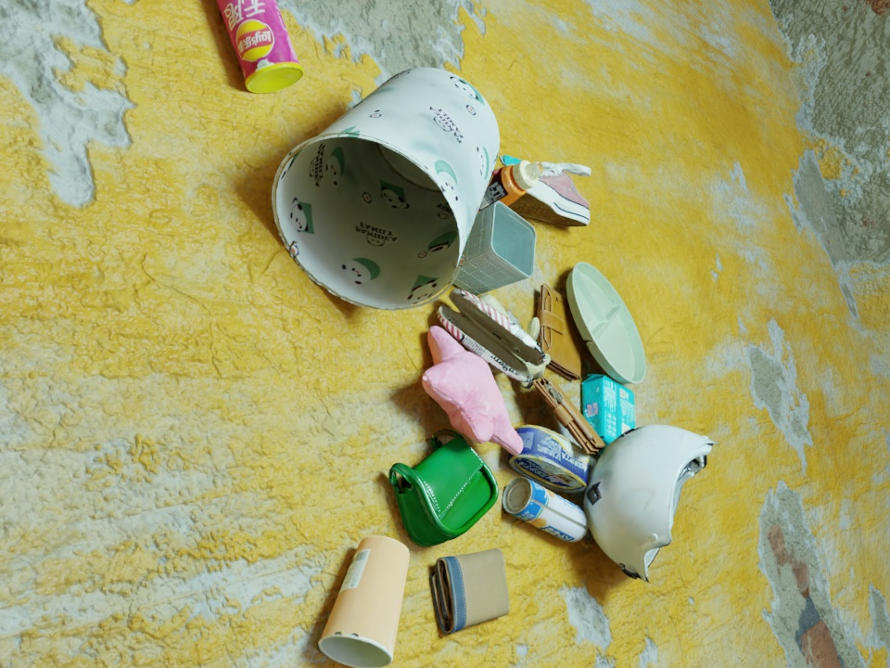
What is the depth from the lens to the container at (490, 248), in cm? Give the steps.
Edge pixels: (496, 202), (495, 289)
True size across the view ≈ 12.3 cm
Apparent size = √((496 - 495)² + (289 - 202)²) = 87 px
Focal length ≈ 850 px
Distance = focal length · true size / apparent size = 850 · 12.3 / 87 = 120.2 cm
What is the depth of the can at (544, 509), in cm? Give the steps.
Edge pixels: (504, 488), (588, 531)
True size across the view ≈ 13.2 cm
Apparent size = √((588 - 504)² + (531 - 488)²) = 94 px
Distance = focal length · true size / apparent size = 850 · 13.2 / 94 = 119.4 cm
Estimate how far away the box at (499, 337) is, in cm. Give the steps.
Edge pixels: (439, 307), (543, 374)
True size across the view ≈ 17.0 cm
Apparent size = √((543 - 439)² + (374 - 307)²) = 124 px
Distance = focal length · true size / apparent size = 850 · 17.0 / 124 = 116.5 cm
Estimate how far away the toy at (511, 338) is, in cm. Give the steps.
Edge pixels: (466, 291), (539, 378)
True size across the view ≈ 16.6 cm
Apparent size = √((539 - 466)² + (378 - 291)²) = 114 px
Distance = focal length · true size / apparent size = 850 · 16.6 / 114 = 123.8 cm
